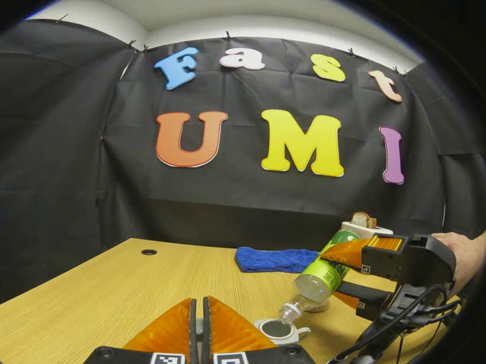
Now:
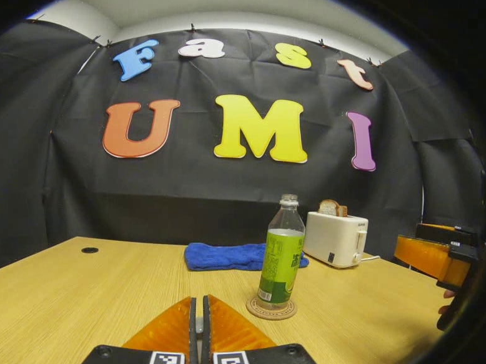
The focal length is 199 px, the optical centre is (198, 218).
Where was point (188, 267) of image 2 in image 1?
[240, 269]
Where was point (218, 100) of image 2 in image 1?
[263, 114]
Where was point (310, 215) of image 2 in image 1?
[343, 225]
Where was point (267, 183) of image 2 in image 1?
[308, 194]
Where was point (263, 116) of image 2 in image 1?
[305, 131]
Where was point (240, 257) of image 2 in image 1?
[283, 261]
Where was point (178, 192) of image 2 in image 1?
[229, 201]
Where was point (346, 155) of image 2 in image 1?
[378, 169]
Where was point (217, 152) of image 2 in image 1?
[264, 165]
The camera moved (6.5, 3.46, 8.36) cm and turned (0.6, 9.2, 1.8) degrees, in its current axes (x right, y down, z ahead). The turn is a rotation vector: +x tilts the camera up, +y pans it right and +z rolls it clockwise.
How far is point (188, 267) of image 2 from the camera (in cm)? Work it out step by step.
Same point in image 1: (240, 269)
Lens distortion: too large to triangulate
Depth ≈ 47.7 cm
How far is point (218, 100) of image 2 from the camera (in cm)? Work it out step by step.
Same point in image 1: (263, 114)
Lens distortion: too large to triangulate
Depth ≈ 66.0 cm
